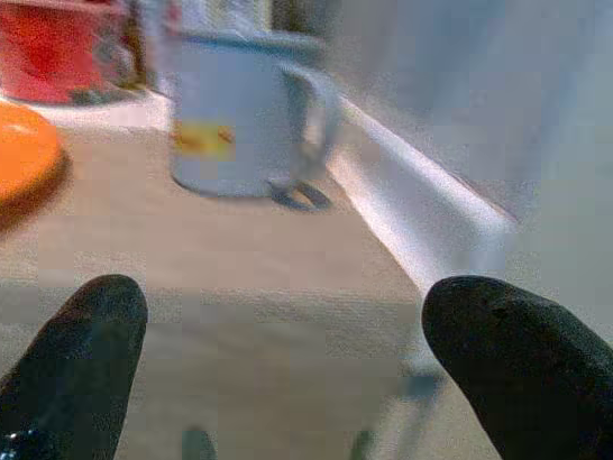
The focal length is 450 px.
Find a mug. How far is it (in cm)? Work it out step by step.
Location: (247, 90)
Opposite edges: (252, 196), (257, 33)
Span in the image = sqrt((257 - 252)**2 + (196 - 33)**2) = 163 px
True span ~ 8.0 cm
Depth = focal length * true span / span in the image = 450 * 8.0 / 163 = 22.1 cm
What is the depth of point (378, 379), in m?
0.196
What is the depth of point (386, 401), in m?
0.206
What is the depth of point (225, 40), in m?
0.208
